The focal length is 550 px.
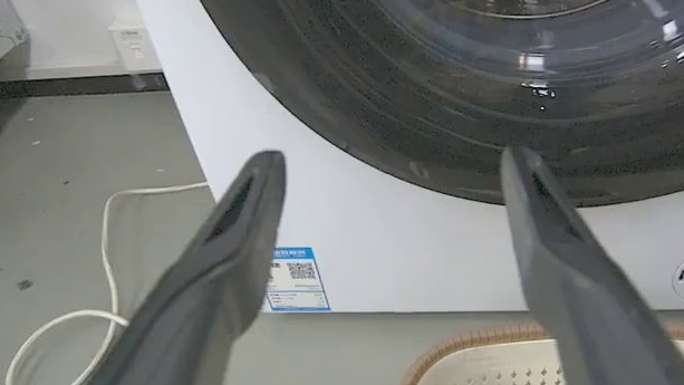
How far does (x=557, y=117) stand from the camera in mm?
371

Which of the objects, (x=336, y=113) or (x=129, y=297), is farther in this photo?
(x=129, y=297)

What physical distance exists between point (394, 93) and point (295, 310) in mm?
331

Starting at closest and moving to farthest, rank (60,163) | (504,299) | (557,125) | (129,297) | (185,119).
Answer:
(557,125) < (185,119) < (504,299) < (129,297) < (60,163)

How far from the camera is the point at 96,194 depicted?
0.932 metres

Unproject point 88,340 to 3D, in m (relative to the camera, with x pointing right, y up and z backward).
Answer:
(-0.302, -0.176, -0.712)

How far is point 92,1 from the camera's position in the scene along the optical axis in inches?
40.71

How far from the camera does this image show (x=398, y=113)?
0.393 metres

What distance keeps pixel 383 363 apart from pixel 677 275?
1.032ft

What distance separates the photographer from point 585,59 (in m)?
0.374

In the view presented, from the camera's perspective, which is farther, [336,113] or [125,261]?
[125,261]

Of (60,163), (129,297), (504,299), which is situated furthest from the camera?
(60,163)

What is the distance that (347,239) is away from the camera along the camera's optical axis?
538 mm

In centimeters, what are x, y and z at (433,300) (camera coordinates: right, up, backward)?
(9.8, -11.5, -58.7)

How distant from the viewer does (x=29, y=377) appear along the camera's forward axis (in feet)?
2.268

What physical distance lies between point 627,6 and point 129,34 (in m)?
0.917

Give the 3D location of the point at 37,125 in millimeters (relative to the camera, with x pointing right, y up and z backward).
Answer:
(-600, 135, -1138)

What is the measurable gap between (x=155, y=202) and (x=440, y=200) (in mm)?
550

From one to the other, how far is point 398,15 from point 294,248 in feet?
0.878

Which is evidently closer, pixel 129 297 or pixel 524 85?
pixel 524 85

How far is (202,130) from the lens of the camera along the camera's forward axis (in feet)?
1.543

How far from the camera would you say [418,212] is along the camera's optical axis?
1.634 feet

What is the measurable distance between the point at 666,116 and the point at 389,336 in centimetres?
38.7
